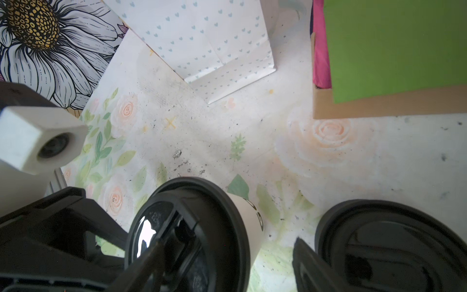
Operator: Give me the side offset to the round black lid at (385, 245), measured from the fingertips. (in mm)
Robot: The lateral shift required before the jaws line up with the round black lid at (385, 245) is 106 millimeters right.
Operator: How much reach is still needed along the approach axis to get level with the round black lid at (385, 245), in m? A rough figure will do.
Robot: For the fingertips to be even with the round black lid at (385, 245), the arm must advance 0.01 meters.
